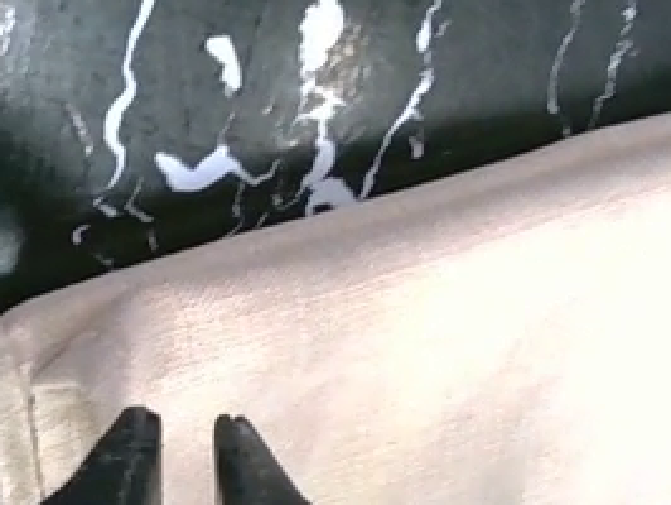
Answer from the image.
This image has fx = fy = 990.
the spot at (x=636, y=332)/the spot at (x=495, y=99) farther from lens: spot at (x=636, y=332)
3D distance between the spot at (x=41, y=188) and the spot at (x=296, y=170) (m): 0.05
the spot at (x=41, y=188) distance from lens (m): 0.17
